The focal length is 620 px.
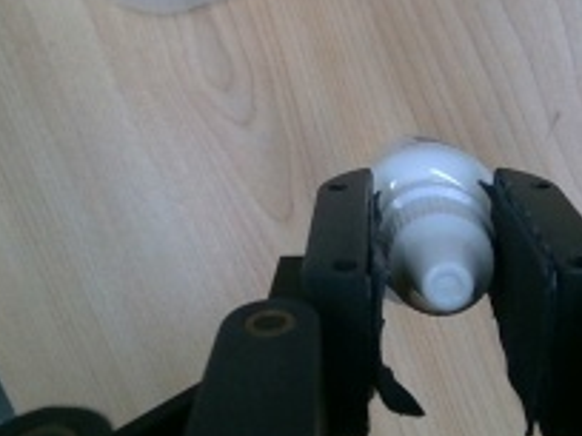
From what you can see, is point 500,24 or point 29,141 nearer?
point 500,24

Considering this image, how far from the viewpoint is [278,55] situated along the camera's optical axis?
0.695 ft

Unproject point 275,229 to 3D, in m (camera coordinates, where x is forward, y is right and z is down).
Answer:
(0.223, -0.005, 0.004)

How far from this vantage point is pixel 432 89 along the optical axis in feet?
0.684

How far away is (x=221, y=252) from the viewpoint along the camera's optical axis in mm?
227

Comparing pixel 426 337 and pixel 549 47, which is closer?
pixel 549 47

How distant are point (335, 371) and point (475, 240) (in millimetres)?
30

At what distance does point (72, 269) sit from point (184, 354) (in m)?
0.050

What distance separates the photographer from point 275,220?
8.76 inches

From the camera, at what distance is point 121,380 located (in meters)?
0.239

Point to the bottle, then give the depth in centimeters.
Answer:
[432, 212], 9.5 centimeters

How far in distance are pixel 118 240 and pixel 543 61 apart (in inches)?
6.38

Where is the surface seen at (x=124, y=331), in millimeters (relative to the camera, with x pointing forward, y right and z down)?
(235, -58, 40)

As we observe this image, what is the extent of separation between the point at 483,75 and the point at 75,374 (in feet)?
0.594

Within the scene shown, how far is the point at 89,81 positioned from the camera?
0.220m

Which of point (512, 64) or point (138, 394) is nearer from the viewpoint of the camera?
point (512, 64)

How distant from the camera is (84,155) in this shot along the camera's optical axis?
225mm

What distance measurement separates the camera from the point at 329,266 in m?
0.078
